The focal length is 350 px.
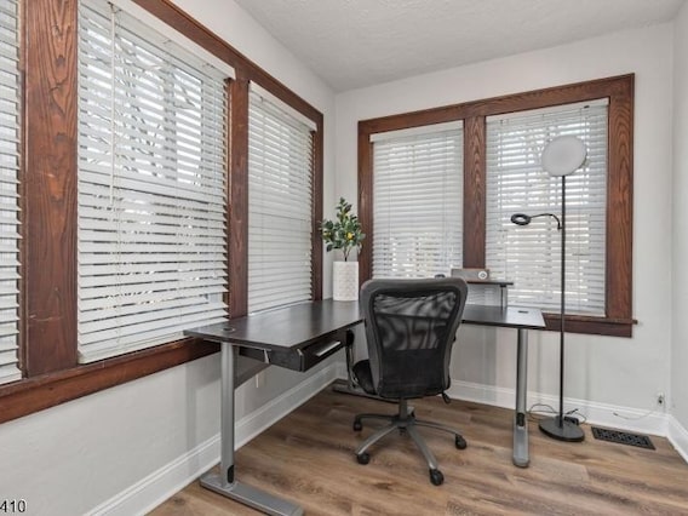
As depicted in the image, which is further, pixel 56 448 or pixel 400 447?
pixel 400 447

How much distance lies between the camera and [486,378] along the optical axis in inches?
110

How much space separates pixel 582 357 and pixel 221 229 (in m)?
2.61

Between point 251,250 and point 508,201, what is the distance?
6.40 feet

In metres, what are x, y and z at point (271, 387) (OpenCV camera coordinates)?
(-0.50, 0.89, 2.45)

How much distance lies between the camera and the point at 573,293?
255 cm

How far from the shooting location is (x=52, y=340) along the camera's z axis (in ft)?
4.34

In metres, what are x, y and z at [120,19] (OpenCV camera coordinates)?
(-0.97, -1.03, 1.55)

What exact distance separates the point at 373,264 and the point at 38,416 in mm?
2422

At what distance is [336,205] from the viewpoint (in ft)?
11.0

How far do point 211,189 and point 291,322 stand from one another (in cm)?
89

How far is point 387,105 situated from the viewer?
3.14m

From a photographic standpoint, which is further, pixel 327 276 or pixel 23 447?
pixel 327 276

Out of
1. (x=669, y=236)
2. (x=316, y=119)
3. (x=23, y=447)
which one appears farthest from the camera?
(x=316, y=119)

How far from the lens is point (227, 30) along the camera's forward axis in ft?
6.82

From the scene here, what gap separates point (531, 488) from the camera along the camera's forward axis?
1751mm

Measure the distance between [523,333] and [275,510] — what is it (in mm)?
1673

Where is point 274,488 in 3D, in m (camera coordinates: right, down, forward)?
(-0.35, 1.15, 1.77)

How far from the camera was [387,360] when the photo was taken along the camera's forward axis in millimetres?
1862

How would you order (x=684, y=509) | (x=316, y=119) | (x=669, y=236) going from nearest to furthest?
(x=684, y=509) < (x=669, y=236) < (x=316, y=119)

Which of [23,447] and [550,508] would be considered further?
[550,508]

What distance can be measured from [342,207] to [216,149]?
1229 mm

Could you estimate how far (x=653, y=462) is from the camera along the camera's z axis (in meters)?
1.97
